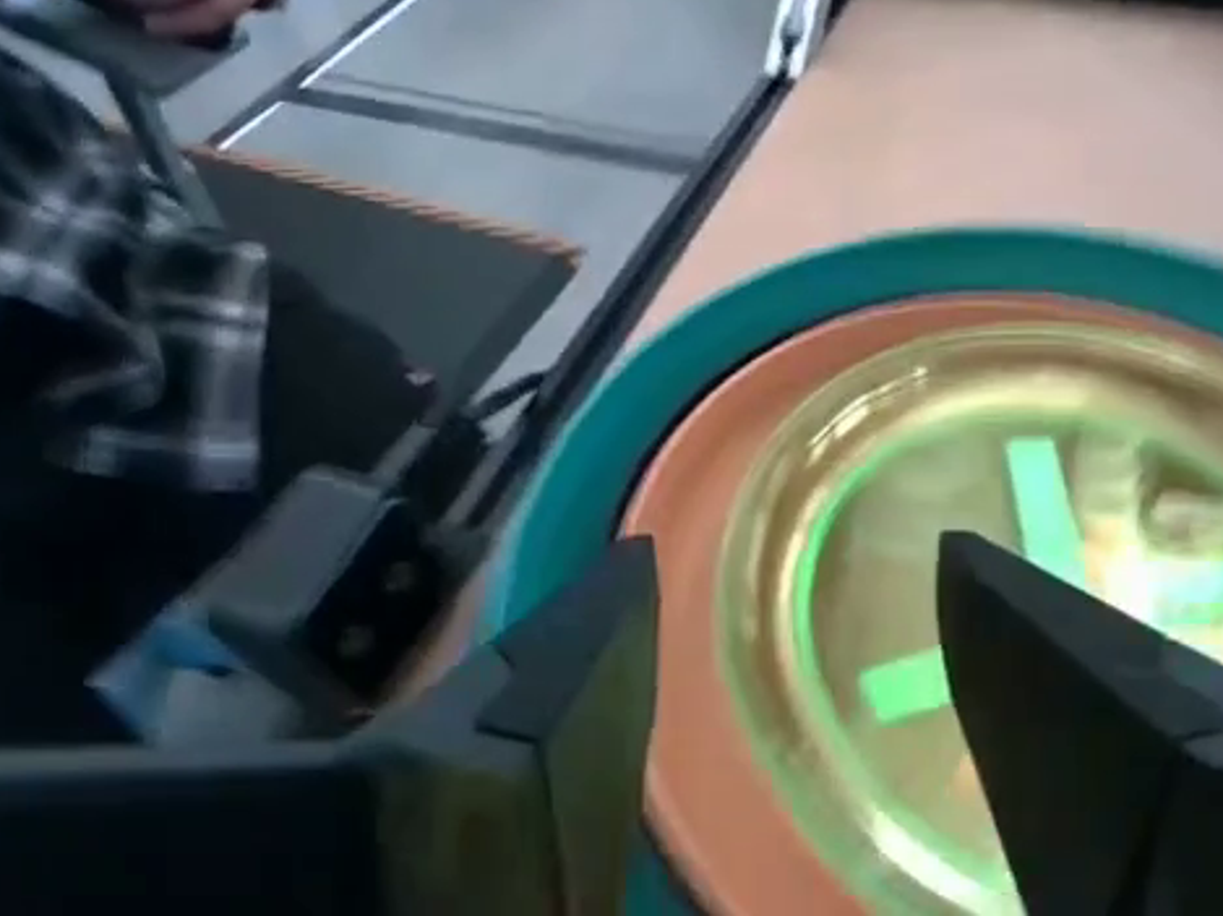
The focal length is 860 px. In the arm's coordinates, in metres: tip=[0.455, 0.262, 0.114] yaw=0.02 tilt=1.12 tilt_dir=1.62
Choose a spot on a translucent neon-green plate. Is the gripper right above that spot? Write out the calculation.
Translucent neon-green plate: pixel (1101, 538)
Where the gripper would land: (793, 793)
Offset right in the picture ≈ 0.075 m
Offset up in the picture ≈ 0.060 m
Picture right, in the arm's axes = (cos(yaw), sin(yaw)) = (cos(0.02), sin(0.02)) = (1.000, 0.020)
Picture up, in the arm's axes = (-sin(yaw), cos(yaw)) = (-0.020, 1.000)
Move = offset right · picture right + offset up · picture up = 0.075 · (1.000, 0.020) + 0.060 · (-0.020, 1.000) = (0.074, 0.061) m
Target = tip + move = (0.455, 0.262) + (0.074, 0.061) = (0.529, 0.323) m
Length of the move = √(0.074² + 0.061²) = 0.096 m
Lined up (within 0.02 m)? 0.096 ≥ 0.02, so no
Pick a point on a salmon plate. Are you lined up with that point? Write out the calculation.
Salmon plate: pixel (710, 499)
Where the gripper would land: (793, 793)
Offset right in the picture ≈ -0.015 m
Offset up in the picture ≈ 0.065 m
Picture right, in the arm's axes = (cos(yaw), sin(yaw)) = (cos(0.02), sin(0.02)) = (1.000, 0.020)
Picture up, in the arm's axes = (-sin(yaw), cos(yaw)) = (-0.020, 1.000)
Move = offset right · picture right + offset up · picture up = -0.015 · (1.000, 0.020) + 0.065 · (-0.020, 1.000) = (-0.016, 0.065) m
Target = tip + move = (0.455, 0.262) + (-0.016, 0.065) = (0.439, 0.327) m
Length of the move = √((-0.016)² + 0.065²) = 0.067 m
Lined up (within 0.02 m)? 0.067 ≥ 0.02, so no
